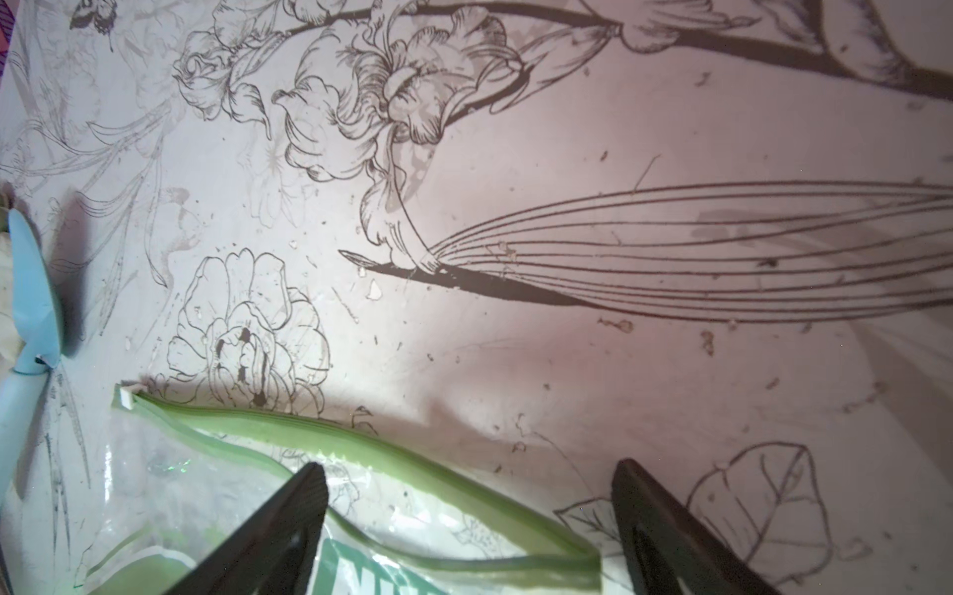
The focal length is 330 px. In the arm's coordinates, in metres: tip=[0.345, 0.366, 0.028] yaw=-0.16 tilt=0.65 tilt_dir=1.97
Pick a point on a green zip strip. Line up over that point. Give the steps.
Green zip strip: pixel (561, 561)
Going straight down, the gripper lands at: (491, 457)
Gap right in the image ≈ 0.022 m
Gap up in the image ≈ -0.026 m
Image right, in the arm's axes = (cos(yaw), sin(yaw)) = (cos(-0.16), sin(-0.16)) = (0.987, -0.159)
Image up, in the arm's axes = (-sin(yaw), cos(yaw)) = (0.159, 0.987)
Move = gap right · image right + gap up · image up = 0.022 · (0.987, -0.159) + (-0.026) · (0.159, 0.987) = (0.018, -0.029) m
New position = tip + move = (0.345, 0.366) + (0.018, -0.029) = (0.363, 0.337) m
Distance to move = √(0.018² + (-0.029)²) = 0.034 m
Lined up to begin with (within 0.02 m)? 0.034 ≥ 0.02, so no
